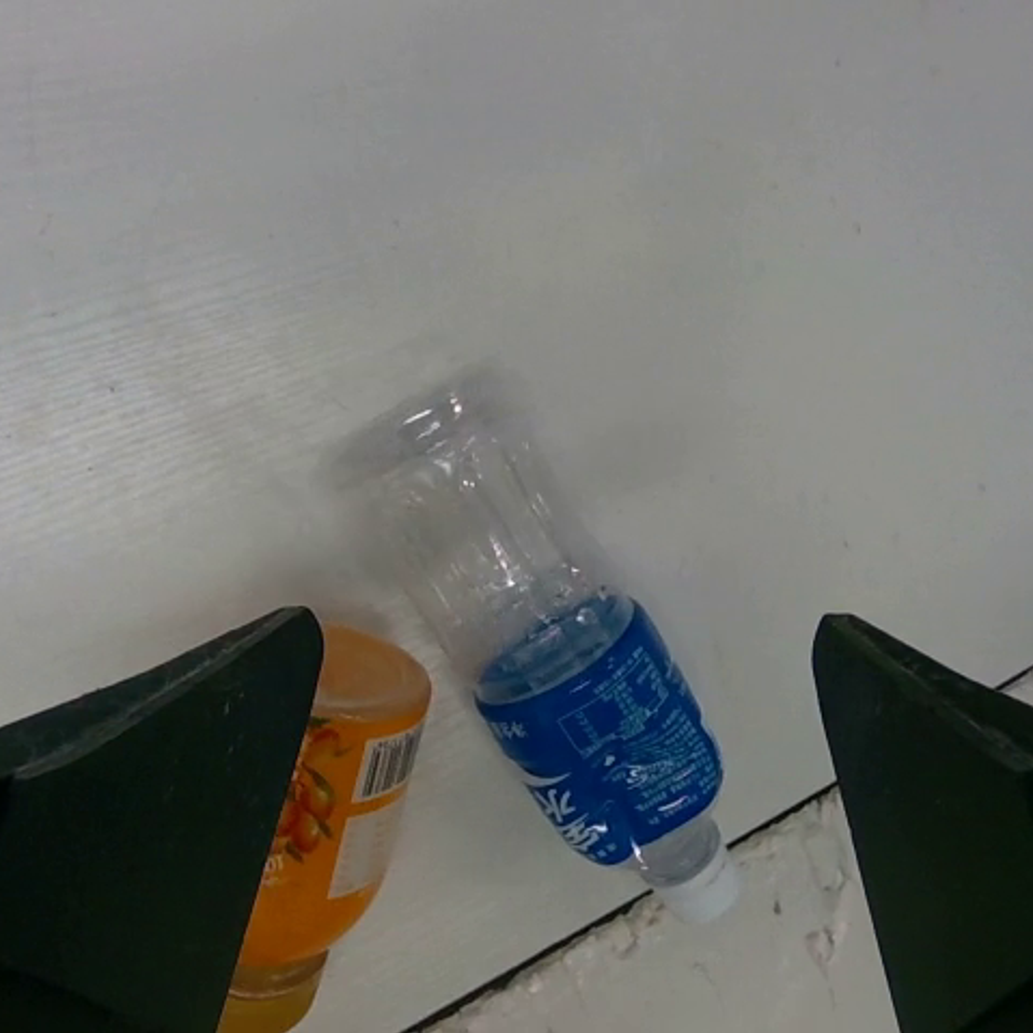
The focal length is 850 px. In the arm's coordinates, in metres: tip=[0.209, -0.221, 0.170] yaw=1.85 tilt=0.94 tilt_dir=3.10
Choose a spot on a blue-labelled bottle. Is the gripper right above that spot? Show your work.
Blue-labelled bottle: pixel (591, 723)
Where the gripper would land: (404, 576)
Offset right in the picture ≈ 0.045 m
Offset up in the picture ≈ -0.042 m
Picture right, in the arm's axes = (cos(yaw), sin(yaw)) = (cos(1.85), sin(1.85)) = (-0.276, 0.961)
Picture up, in the arm's axes = (-sin(yaw), cos(yaw)) = (-0.961, -0.276)
Move = offset right × picture right + offset up × picture up = 0.045 × (-0.276, 0.961) + (-0.042) × (-0.961, -0.276) = (0.028, 0.055) m
Goal = tip + move = (0.209, -0.221) + (0.028, 0.055) = (0.237, -0.166) m
Distance to move = √(0.028² + 0.055²) = 0.062 m
Lined up (within 0.02 m)? 0.062 ≥ 0.02, so no
